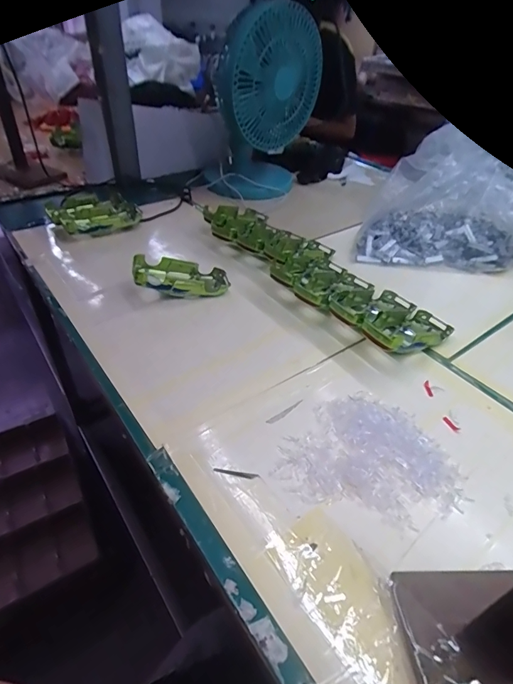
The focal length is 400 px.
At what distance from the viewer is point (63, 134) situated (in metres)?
1.038

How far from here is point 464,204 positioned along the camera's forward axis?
2.048 ft

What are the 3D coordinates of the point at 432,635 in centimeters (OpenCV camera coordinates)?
(11.4, 18.9, 26.2)

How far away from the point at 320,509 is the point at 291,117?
2.448 ft

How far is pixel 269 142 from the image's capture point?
80.5 cm

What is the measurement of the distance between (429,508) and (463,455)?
2.88 inches

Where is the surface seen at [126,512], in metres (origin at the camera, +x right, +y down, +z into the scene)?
(-0.322, 0.423, 0.994)

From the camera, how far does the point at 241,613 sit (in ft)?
0.900

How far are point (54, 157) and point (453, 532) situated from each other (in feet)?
3.600

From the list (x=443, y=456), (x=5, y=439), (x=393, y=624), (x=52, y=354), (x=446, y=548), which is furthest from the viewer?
(x=52, y=354)

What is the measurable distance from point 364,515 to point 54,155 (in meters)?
1.052

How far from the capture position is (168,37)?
1518mm

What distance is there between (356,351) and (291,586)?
27.4 centimetres

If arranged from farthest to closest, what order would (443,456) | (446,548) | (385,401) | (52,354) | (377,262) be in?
(52,354) > (377,262) > (385,401) > (443,456) > (446,548)

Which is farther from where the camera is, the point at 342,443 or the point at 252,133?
the point at 252,133

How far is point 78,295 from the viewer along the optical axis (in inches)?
21.22

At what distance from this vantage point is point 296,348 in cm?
48.4

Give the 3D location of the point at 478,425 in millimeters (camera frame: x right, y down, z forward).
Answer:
(222, 84, 407)

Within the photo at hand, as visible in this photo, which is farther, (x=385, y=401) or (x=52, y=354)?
(x=52, y=354)

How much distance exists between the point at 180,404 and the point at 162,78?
150.6 cm

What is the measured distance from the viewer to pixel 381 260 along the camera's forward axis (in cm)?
65.5

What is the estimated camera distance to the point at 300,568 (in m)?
0.298
